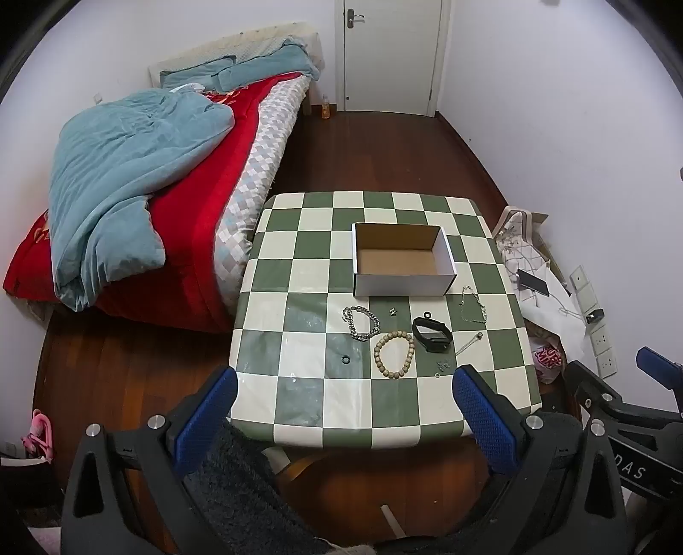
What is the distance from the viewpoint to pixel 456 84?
1448 millimetres

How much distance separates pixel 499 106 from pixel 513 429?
1717mm

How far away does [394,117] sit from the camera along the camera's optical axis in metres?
1.959

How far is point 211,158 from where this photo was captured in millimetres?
681

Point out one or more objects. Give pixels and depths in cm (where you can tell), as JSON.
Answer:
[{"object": "empty white cardboard box", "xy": [404, 261], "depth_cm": 51.9}, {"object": "bed", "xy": [171, 171], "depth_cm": 56.5}, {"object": "silver pin", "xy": [473, 340], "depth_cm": 42.7}, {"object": "black watch band", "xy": [432, 334]}, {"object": "checkered table", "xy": [299, 384], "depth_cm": 39.0}, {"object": "silver chain bracelet", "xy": [361, 323]}]

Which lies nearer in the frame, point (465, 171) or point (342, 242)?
point (342, 242)

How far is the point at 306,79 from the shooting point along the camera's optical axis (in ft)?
4.505

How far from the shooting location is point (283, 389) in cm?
38.5

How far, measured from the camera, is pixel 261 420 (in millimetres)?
355

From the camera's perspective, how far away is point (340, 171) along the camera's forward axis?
143.1 cm

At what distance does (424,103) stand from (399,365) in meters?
2.466

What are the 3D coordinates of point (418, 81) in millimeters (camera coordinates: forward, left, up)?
(1702, -656, 1838)

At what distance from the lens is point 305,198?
62.5cm

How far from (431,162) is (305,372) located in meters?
1.635

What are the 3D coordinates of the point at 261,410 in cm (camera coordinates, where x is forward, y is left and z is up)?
(36.5, 12.9, -18.9)

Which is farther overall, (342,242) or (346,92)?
(346,92)

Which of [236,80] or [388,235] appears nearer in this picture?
[388,235]

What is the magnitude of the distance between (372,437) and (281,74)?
202.9 centimetres
